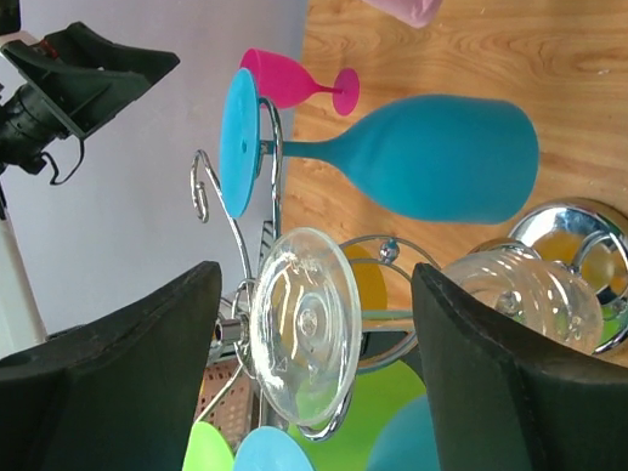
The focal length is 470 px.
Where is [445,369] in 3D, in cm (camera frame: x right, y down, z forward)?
(3.0, 3.0, 10.8)

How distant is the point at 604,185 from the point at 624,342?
13.6cm

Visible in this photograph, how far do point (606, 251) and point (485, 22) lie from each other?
28.4 centimetres

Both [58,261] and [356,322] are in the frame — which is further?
[58,261]

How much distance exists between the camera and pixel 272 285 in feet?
0.60

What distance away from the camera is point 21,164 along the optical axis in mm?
498

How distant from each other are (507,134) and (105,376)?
0.804 feet

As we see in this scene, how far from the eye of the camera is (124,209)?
881mm

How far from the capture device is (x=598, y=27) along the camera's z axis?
1.305 feet

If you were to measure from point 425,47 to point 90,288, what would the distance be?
0.72m

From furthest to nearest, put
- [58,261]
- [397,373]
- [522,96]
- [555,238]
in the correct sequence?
[58,261]
[522,96]
[555,238]
[397,373]

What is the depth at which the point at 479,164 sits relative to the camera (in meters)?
0.26

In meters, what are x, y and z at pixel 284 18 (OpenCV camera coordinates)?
(-0.056, -0.418, 0.892)

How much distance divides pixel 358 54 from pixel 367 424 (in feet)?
1.83

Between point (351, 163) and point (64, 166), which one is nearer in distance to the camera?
point (351, 163)

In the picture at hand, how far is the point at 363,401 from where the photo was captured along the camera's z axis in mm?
342

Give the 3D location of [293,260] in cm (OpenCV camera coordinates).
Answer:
(-0.7, 0.9, 17.5)

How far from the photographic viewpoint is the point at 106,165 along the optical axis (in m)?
0.84

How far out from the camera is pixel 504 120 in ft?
0.86

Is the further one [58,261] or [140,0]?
[58,261]

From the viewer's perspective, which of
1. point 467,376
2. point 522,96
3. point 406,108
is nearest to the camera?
point 467,376

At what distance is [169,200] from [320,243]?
80.1cm

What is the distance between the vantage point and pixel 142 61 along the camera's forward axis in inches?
20.29
